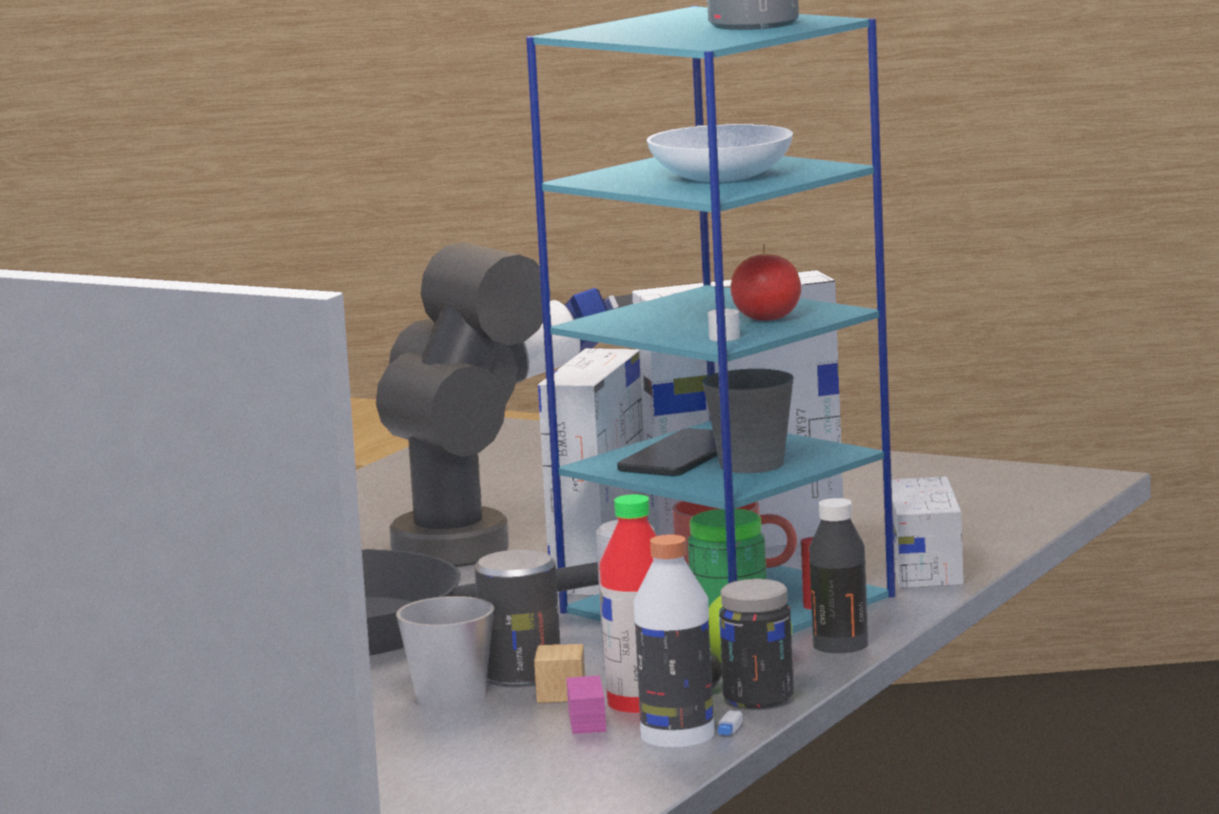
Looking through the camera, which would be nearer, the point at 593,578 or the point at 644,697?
the point at 644,697

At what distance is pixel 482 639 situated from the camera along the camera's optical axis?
10.009 ft

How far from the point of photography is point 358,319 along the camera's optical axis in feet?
18.445

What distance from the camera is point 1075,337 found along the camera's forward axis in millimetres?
5724

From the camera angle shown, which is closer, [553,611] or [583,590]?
[553,611]

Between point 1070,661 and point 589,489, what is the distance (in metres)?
2.662

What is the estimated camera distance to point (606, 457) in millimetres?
3318

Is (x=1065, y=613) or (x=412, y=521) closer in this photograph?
(x=412, y=521)

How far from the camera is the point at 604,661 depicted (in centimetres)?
314.1

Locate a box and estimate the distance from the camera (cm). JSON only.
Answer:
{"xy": [927, 533], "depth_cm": 332.9}

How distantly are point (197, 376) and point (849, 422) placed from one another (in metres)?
3.448

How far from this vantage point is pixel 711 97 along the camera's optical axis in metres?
3.039

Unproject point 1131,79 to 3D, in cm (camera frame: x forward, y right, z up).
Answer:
(562.8, 85.9, 53.8)

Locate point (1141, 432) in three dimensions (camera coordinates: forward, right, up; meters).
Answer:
(5.771, 0.897, -0.043)

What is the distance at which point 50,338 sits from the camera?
240.4cm

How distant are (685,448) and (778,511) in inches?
9.06

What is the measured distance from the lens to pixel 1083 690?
5.758 meters

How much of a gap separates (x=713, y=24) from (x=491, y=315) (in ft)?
1.479

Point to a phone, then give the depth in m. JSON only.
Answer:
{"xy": [672, 454], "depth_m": 3.283}
